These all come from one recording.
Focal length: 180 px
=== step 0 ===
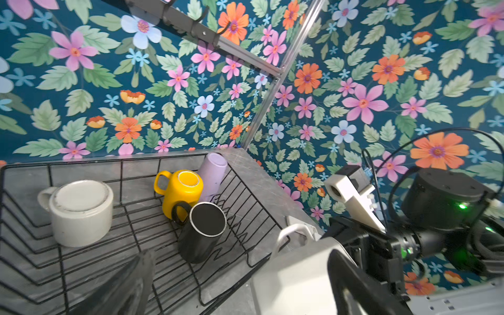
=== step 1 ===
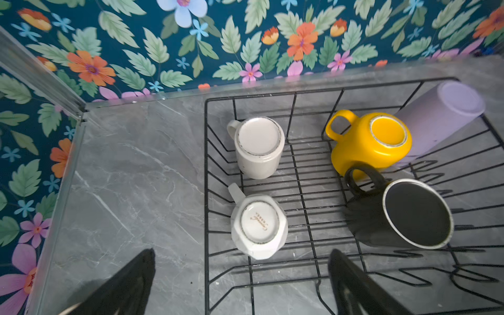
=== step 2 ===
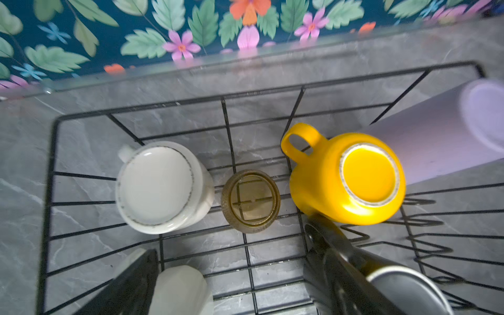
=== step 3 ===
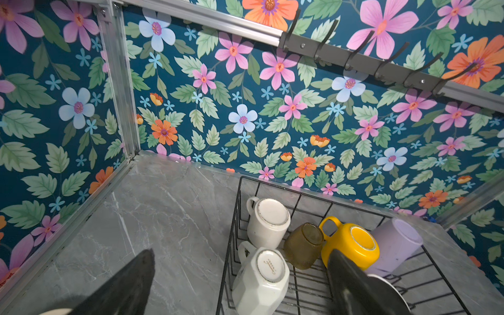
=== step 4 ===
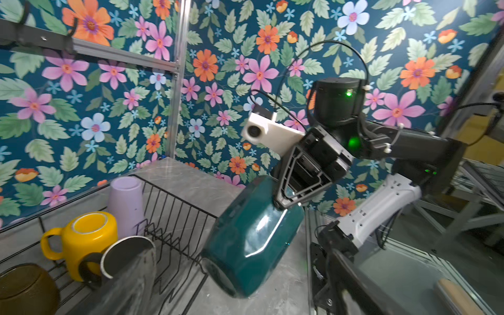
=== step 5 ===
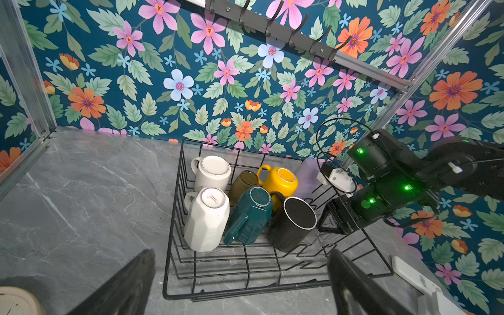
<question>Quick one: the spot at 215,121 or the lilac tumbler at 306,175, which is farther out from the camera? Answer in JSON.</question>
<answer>{"result": "spot at 215,121"}</answer>
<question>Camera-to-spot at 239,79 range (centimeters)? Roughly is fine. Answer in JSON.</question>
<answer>{"result_cm": 57}</answer>
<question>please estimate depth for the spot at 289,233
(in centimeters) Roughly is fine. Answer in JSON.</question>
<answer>{"result_cm": 38}</answer>
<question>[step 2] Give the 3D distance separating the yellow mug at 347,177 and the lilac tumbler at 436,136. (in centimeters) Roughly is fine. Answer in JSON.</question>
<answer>{"result_cm": 8}</answer>
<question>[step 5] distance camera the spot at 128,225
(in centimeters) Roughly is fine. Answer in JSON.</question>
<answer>{"result_cm": 38}</answer>
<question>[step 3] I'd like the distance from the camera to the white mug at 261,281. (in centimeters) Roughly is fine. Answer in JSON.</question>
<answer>{"result_cm": 25}</answer>
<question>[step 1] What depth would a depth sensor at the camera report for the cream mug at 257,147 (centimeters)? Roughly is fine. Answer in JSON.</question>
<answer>{"result_cm": 28}</answer>
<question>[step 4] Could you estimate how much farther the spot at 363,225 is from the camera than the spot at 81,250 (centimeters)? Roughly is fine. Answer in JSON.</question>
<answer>{"result_cm": 11}</answer>
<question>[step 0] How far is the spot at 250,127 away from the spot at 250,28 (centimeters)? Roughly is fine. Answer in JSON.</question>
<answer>{"result_cm": 45}</answer>
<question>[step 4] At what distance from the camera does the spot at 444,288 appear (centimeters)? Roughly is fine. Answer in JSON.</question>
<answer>{"result_cm": 51}</answer>
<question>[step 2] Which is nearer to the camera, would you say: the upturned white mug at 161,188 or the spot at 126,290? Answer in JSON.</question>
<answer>{"result": "spot at 126,290"}</answer>
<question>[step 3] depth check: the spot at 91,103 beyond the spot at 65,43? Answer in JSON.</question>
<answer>{"result": true}</answer>
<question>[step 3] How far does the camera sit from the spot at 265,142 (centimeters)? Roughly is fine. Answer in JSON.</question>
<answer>{"result_cm": 58}</answer>
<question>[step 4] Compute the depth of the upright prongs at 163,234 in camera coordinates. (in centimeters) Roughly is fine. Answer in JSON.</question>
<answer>{"result_cm": 50}</answer>
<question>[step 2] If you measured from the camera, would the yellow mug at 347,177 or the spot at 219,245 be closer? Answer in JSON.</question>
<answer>{"result": "yellow mug at 347,177"}</answer>
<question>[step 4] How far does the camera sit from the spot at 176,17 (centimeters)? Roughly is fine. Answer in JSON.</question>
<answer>{"result_cm": 69}</answer>
